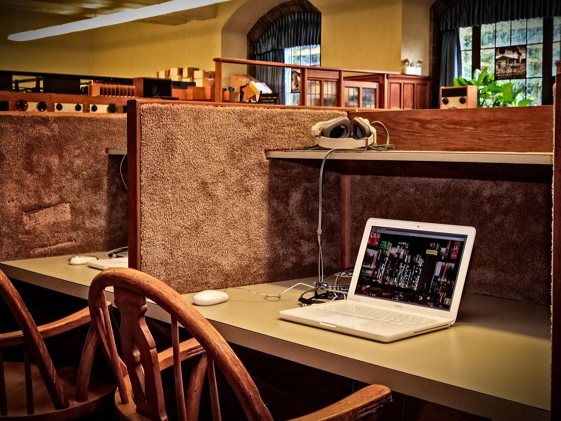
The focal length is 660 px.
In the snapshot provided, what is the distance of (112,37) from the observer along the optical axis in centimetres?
1319

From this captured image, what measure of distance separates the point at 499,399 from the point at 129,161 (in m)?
0.92

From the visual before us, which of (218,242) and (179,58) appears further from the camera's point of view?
(179,58)

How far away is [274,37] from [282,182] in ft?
30.2

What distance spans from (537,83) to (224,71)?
17.0ft

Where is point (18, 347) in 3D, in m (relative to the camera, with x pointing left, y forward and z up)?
(0.93, 2.34, -0.48)

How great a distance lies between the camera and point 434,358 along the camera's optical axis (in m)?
1.05

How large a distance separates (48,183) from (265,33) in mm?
9151

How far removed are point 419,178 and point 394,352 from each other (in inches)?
26.4

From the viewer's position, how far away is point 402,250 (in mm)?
1417

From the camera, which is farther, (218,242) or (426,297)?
(218,242)

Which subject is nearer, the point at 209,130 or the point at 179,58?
the point at 209,130

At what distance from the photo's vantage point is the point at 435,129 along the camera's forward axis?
5.23ft

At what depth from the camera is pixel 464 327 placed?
1.26 meters

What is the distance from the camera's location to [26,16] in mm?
12196

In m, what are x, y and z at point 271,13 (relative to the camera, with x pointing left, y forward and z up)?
(0.14, 10.43, 3.12)

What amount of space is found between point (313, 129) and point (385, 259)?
374mm

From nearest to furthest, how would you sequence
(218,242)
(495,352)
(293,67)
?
1. (495,352)
2. (218,242)
3. (293,67)

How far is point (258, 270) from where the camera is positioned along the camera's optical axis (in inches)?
66.3

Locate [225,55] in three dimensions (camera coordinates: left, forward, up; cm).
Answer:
(91, 1078, 254)

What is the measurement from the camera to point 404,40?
8301 millimetres

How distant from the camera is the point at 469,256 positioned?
1306 mm

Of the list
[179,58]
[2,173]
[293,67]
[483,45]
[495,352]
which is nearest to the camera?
[495,352]
